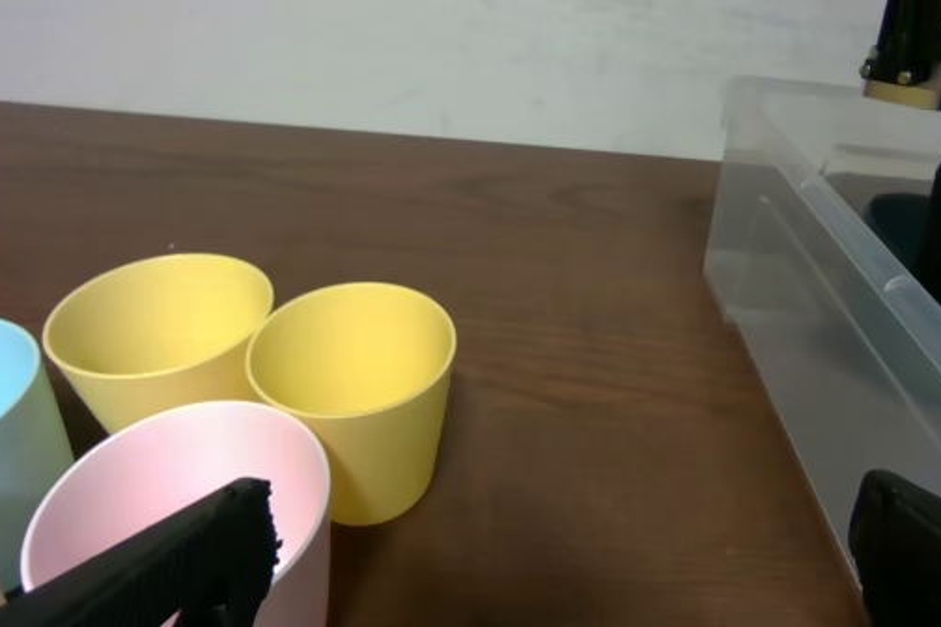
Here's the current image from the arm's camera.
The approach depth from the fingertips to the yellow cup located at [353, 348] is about 164 mm.
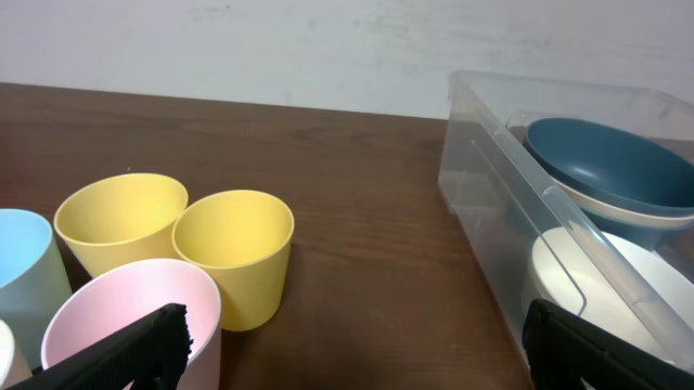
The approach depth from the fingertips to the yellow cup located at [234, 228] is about 164 mm.
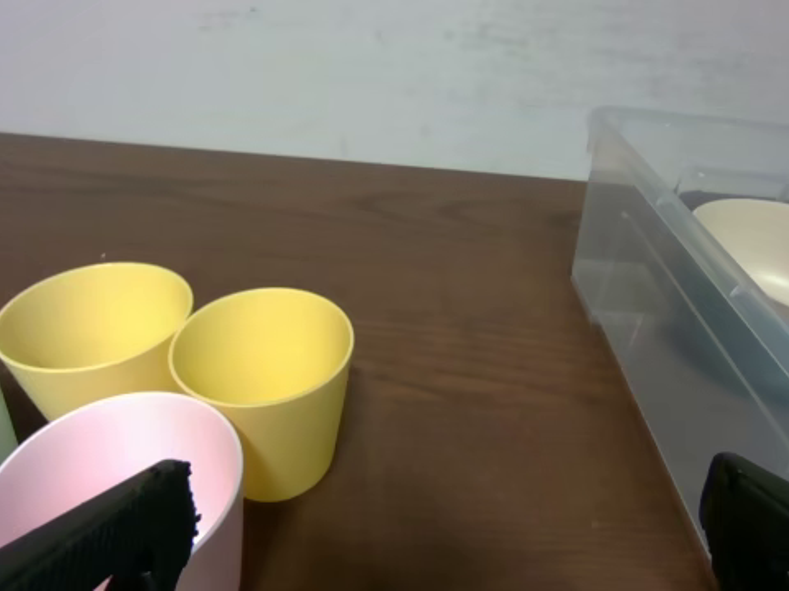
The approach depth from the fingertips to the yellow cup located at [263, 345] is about 164 mm.
